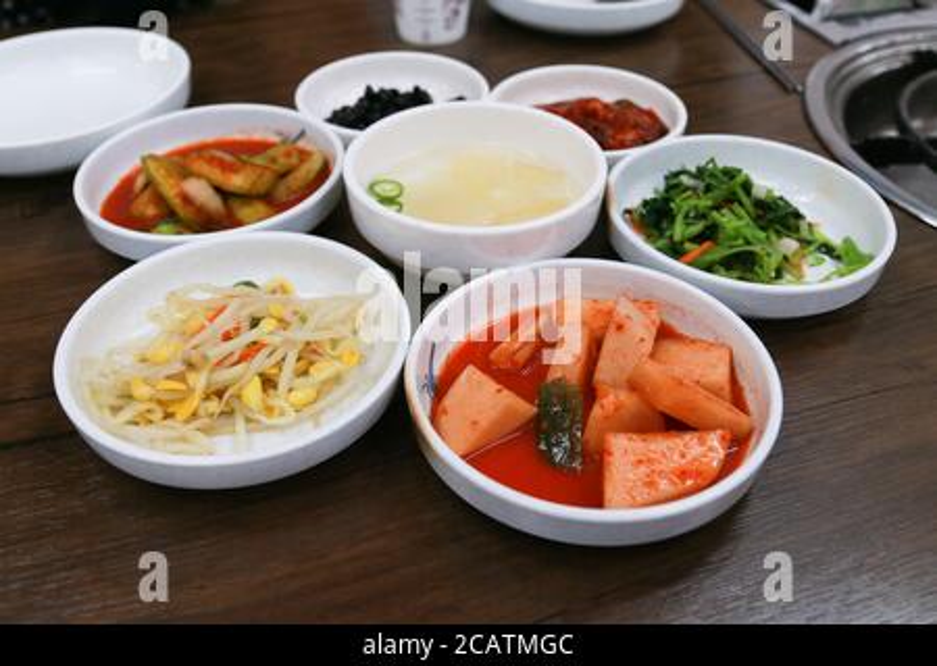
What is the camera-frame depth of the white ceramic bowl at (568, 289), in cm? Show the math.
Edge pixels: (405, 400), (784, 400)
Real span across the line of sight: about 15.3 cm
Span in the image = 784 - 405 = 379 px
Focal length: about 960 px
Distance from the camera = focal length * real span / span in the image = 960 * 15.3 / 379 = 38.8 cm
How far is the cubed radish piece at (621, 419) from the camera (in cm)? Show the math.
Edge pixels: (585, 424), (665, 424)
Real span across the line of sight: about 3.1 cm
Span in the image = 665 - 585 = 80 px
Distance from the camera = focal length * real span / span in the image = 960 * 3.1 / 80 = 37.2 cm
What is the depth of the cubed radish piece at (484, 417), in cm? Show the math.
Edge pixels: (454, 380), (521, 427)
Real span across the line of sight: about 3.2 cm
Span in the image = sqrt((521 - 454)^2 + (427 - 380)^2) = 82 px
Distance from the camera = focal length * real span / span in the image = 960 * 3.2 / 82 = 37.5 cm
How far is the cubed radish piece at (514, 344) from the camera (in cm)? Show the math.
Edge pixels: (537, 315), (495, 367)
Real span across the line of sight: about 2.9 cm
Span in the image = sqrt((537 - 495)^2 + (367 - 315)^2) = 67 px
Distance from the camera = focal length * real span / span in the image = 960 * 2.9 / 67 = 41.6 cm
